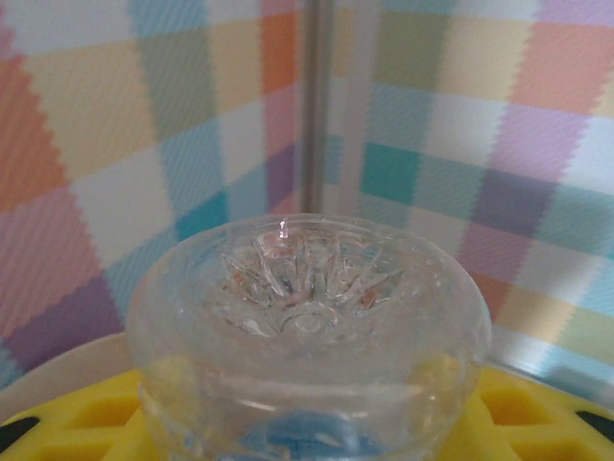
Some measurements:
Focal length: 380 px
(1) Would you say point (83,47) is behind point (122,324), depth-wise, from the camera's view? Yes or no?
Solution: No.
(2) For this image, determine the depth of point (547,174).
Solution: 47.5cm.
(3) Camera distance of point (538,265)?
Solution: 53.9cm.
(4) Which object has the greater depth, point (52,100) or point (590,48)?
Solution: Point (590,48).
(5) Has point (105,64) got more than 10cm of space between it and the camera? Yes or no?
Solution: Yes.
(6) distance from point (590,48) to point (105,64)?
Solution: 47.3cm.
